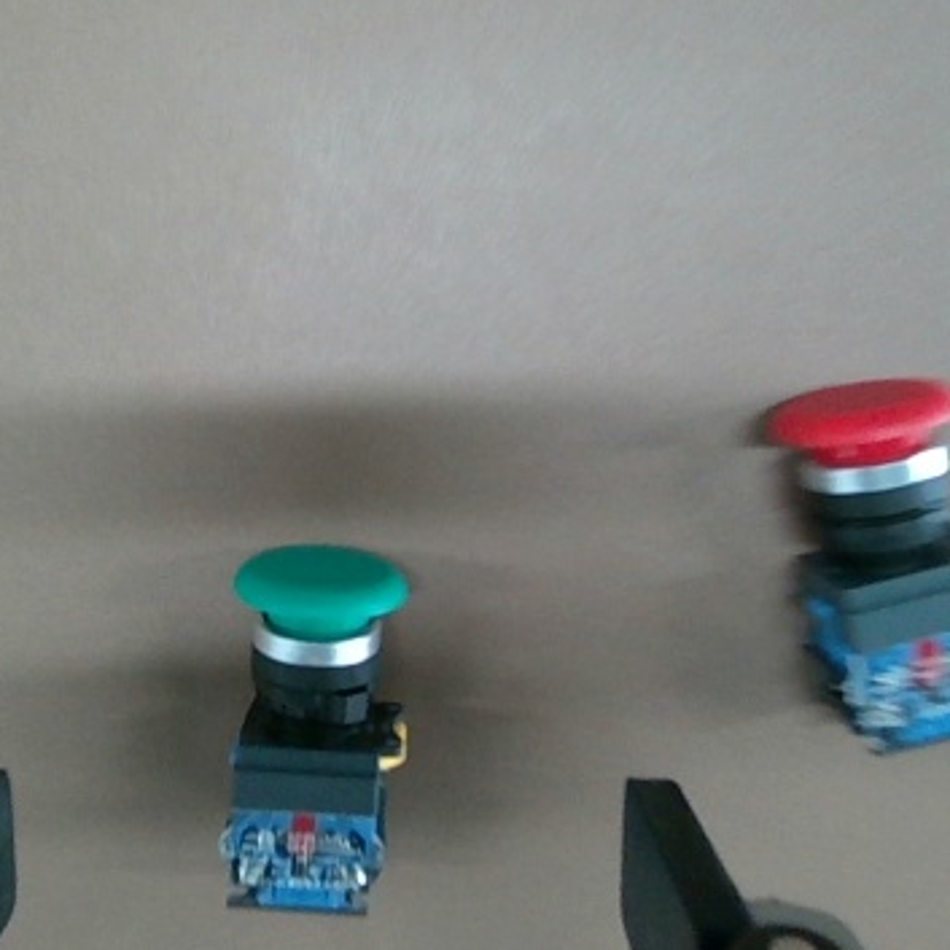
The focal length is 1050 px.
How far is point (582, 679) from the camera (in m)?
0.256
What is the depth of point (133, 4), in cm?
23.8
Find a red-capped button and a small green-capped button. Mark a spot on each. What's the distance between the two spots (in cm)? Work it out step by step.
Red-capped button: pixel (859, 423), depth ≈ 22.5 cm
Small green-capped button: pixel (316, 590), depth ≈ 23.1 cm
Gap across the image ≈ 12.4 cm
Depth gap = 23.1 - 22.5 = 0.6 cm
Straight-line distance = √(gap across the image² + depth gap²) = √(12.4² + 0.6²) = 12.4 cm
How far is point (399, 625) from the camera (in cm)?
25.5
